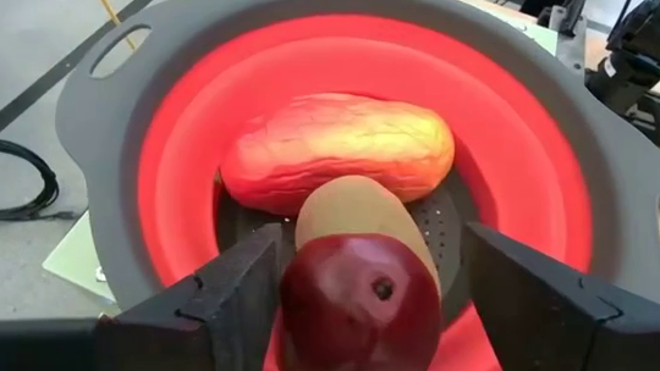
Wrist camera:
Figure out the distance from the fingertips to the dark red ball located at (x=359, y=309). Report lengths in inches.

Approx. 0.9 in

